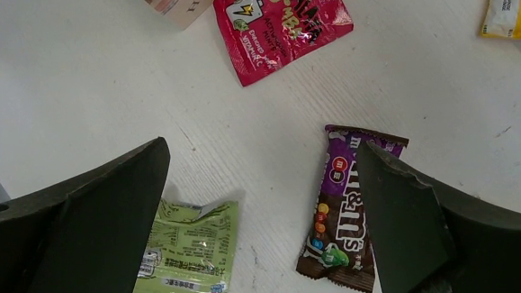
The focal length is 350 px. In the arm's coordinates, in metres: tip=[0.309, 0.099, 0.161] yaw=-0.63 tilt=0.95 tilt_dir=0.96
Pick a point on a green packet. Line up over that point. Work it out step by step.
Green packet: at (184, 270)
Spot straight below the gripper: (272, 141)
Gap right in the picture ≈ -0.071 m
Gap up in the picture ≈ -0.108 m
Picture right, in the arm's axes = (cos(yaw), sin(yaw)) = (cos(-0.63), sin(-0.63)) = (0.808, -0.589)
Picture up, in the arm's axes = (-sin(yaw), cos(yaw)) = (0.589, 0.808)
Move = gap right · picture right + gap up · picture up = -0.071 · (0.808, -0.589) + (-0.108) · (0.589, 0.808) = (-0.121, -0.045) m
New position = tip + move = (0.309, 0.099) + (-0.121, -0.045) = (0.188, 0.054) m
Distance to move = √((-0.121)² + (-0.045)²) = 0.129 m
Lined up to begin with (within 0.02 m)? 0.129 ≥ 0.02, so no
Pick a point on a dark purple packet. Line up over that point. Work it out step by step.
Dark purple packet: at (336, 252)
Spot straight below the gripper: (272, 141)
Gap right in the picture ≈ 0.051 m
Gap up in the picture ≈ -0.085 m
Picture right, in the arm's axes = (cos(yaw), sin(yaw)) = (cos(-0.63), sin(-0.63)) = (0.808, -0.589)
Picture up, in the arm's axes = (-sin(yaw), cos(yaw)) = (0.589, 0.808)
Move = gap right · picture right + gap up · picture up = 0.051 · (0.808, -0.589) + (-0.085) · (0.589, 0.808) = (-0.009, -0.099) m
New position = tip + move = (0.309, 0.099) + (-0.009, -0.099) = (0.300, 0.000) m
Distance to move = √((-0.009)² + (-0.099)²) = 0.099 m
Lined up to begin with (within 0.02 m)? 0.099 ≥ 0.02, so no
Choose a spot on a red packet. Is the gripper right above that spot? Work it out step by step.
Red packet: at (274, 22)
Spot straight below the gripper: (272, 141)
Gap right in the picture ≈ 0.001 m
Gap up in the picture ≈ 0.095 m
Picture right, in the arm's axes = (cos(yaw), sin(yaw)) = (cos(-0.63), sin(-0.63)) = (0.808, -0.589)
Picture up, in the arm's axes = (-sin(yaw), cos(yaw)) = (0.589, 0.808)
Move = gap right · picture right + gap up · picture up = 0.001 · (0.808, -0.589) + 0.095 · (0.589, 0.808) = (0.057, 0.076) m
New position = tip + move = (0.309, 0.099) + (0.057, 0.076) = (0.366, 0.175) m
Distance to move = √(0.057² + 0.076²) = 0.095 m
Lined up (within 0.02 m)? 0.095 ≥ 0.02, so no
